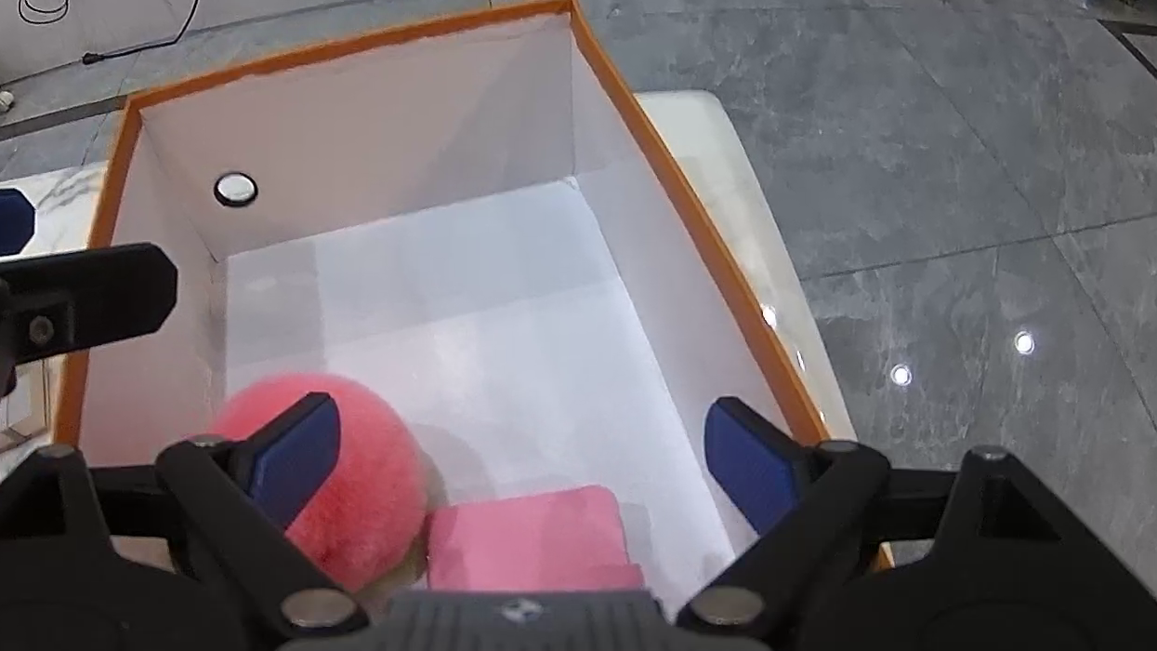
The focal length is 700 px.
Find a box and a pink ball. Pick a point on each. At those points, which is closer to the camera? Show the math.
Box: at (472, 230), depth ~ 36.2 cm
Pink ball: at (359, 527), depth ~ 21.1 cm
Comparison: 21.1 < 36.2
Closer to the camera: pink ball
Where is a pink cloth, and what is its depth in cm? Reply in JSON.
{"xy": [549, 540], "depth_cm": 22.8}
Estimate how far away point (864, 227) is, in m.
0.89
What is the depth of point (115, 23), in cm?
129.8
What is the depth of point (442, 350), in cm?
31.7
